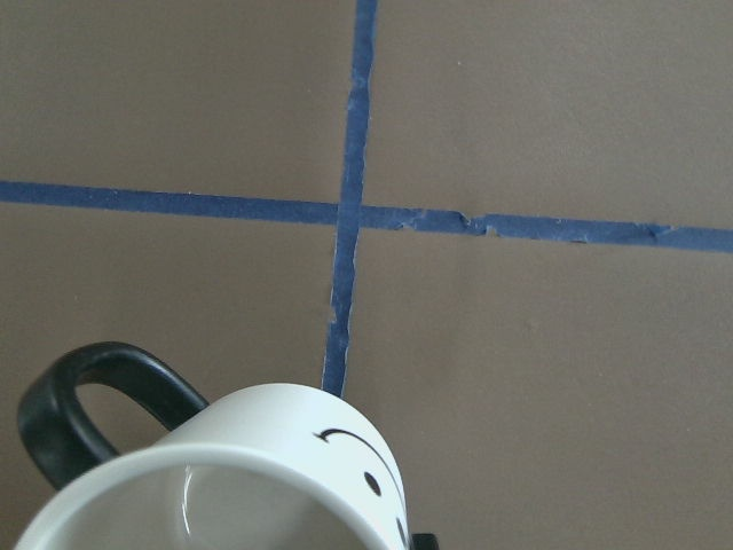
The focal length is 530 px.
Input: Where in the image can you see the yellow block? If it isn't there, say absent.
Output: absent
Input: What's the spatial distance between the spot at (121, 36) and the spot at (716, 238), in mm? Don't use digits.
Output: Two hundred seventy-nine millimetres.
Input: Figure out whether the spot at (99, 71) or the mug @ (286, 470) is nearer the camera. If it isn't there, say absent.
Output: The mug @ (286, 470).
